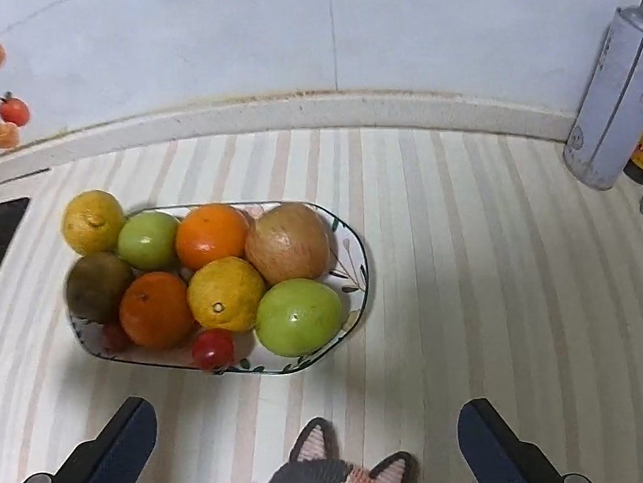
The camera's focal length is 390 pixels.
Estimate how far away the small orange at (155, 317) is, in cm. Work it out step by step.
Physical size ≈ 6.1 cm
Edges: (146, 273), (163, 349)
Size in pixels = √((163 − 146)² + (349 − 273)²) = 78 px
Depth = focal length × physical size / size in pixels = 390 × 6.1 / 78 = 30.5 cm
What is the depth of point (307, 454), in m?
0.269
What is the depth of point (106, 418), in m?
0.294
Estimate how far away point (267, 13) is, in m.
0.312
